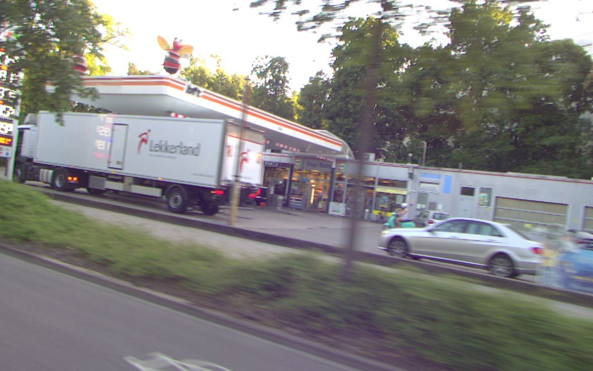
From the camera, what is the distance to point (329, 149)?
3227 cm

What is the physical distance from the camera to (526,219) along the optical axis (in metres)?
29.6

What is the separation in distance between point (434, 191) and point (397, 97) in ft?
85.2

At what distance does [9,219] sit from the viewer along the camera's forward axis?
8.91 metres

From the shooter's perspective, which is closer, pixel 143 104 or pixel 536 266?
pixel 536 266

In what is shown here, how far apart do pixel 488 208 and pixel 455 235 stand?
19091 mm

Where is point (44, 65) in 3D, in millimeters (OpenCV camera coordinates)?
(-6515, -2978, 12376)

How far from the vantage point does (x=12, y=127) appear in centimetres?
2125

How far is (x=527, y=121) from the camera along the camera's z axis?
45.6m

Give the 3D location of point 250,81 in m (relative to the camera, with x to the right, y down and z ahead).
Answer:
(-1.31, -2.82, 13.56)

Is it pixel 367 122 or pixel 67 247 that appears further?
pixel 67 247

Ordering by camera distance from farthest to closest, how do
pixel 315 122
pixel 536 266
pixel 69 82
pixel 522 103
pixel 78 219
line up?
pixel 315 122 → pixel 536 266 → pixel 69 82 → pixel 78 219 → pixel 522 103

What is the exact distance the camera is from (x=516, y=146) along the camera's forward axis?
51.7 metres

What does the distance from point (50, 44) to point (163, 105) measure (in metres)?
9.86

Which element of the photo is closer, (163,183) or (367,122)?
(367,122)

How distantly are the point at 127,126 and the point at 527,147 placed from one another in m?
43.2

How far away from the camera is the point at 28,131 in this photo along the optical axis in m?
24.8

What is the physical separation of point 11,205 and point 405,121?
157 ft

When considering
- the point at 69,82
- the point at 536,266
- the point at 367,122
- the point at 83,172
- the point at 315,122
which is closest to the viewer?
the point at 367,122

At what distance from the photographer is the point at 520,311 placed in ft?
15.7

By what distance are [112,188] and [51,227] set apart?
42.4 ft

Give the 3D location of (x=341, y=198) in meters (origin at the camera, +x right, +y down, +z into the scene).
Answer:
(3.41, 0.97, 36.24)

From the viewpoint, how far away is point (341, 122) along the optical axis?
49875 millimetres
